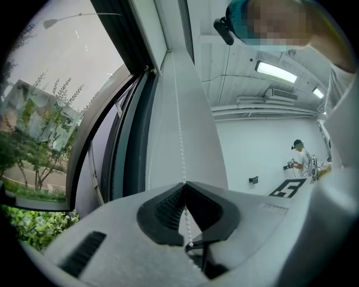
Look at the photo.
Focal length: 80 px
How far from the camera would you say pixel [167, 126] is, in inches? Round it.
Pixel [167, 126] sits about 11 in away.
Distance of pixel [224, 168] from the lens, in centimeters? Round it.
Maybe 21 cm.
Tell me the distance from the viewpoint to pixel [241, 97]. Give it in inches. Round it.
I'd estimate 61 in.
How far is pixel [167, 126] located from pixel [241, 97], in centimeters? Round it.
Just about 215 cm.
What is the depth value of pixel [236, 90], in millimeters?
1465 mm or so.
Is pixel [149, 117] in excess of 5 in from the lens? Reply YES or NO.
YES
